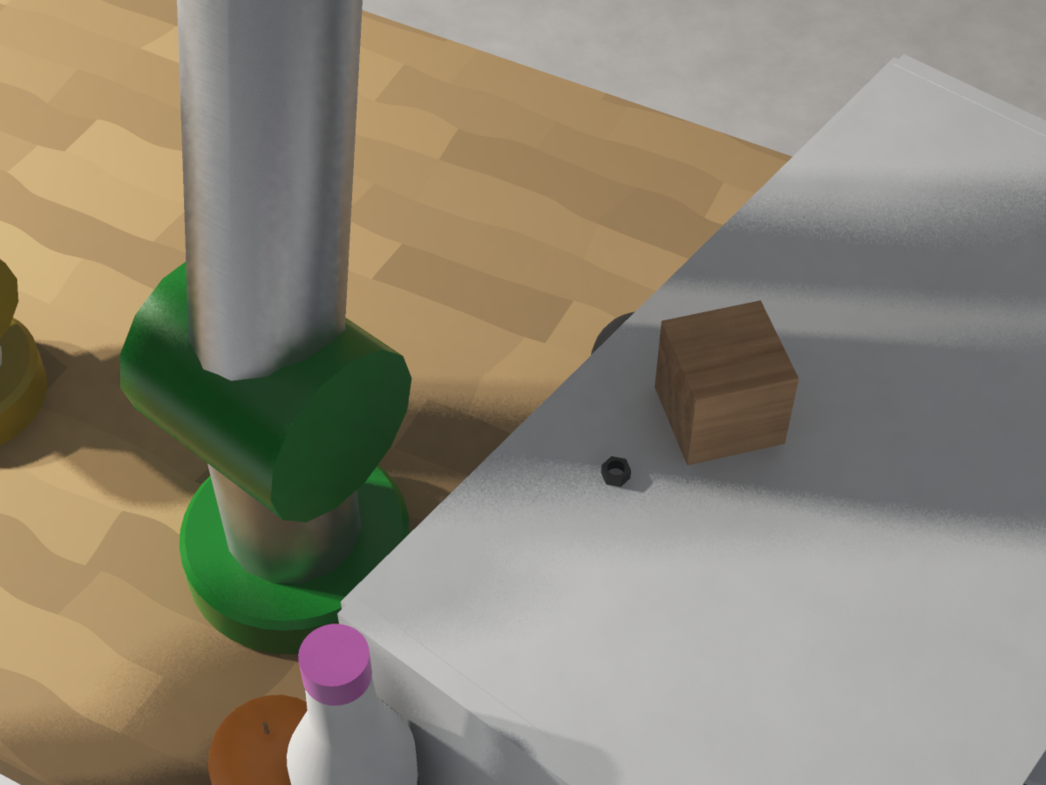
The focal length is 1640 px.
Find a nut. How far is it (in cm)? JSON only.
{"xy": [618, 465], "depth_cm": 80.6}
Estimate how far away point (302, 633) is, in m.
0.932
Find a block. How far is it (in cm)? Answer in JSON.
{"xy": [724, 382], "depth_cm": 77.6}
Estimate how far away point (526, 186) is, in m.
1.197
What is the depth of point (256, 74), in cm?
68.6
